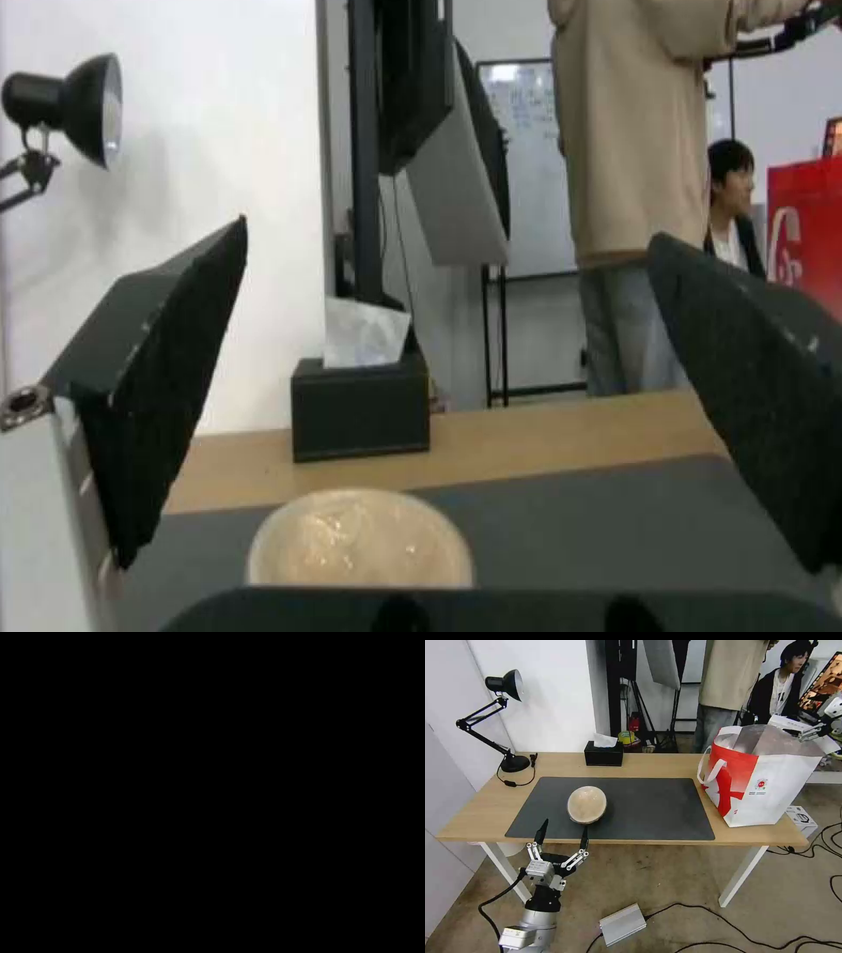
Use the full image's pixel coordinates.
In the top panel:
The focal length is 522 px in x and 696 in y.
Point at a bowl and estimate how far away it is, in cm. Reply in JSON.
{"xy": [361, 538], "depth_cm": 43.9}
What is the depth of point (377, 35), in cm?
113.7
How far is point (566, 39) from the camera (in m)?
1.534
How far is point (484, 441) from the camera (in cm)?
77.5
